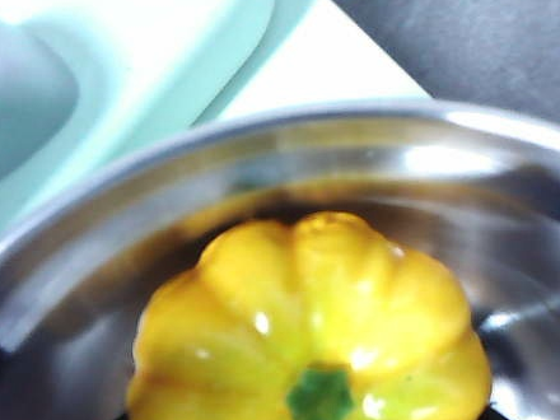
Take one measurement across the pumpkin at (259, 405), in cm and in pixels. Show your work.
Actual span ≈ 6.5 cm
Edges: (128, 417), (488, 386)
Apparent span = √((488 - 128)² + (417 - 386)²) = 361 px
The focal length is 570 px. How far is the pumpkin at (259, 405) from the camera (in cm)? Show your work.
Depth = focal length × actual span / apparent span = 570 × 6.5 / 361 = 10.3 cm
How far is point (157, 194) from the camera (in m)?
0.103
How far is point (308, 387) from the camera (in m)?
0.098
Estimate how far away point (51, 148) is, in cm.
12.3
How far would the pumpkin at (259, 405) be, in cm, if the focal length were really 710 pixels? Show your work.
Depth = focal length × actual span / apparent span = 710 × 6.5 / 361 = 12.8 cm
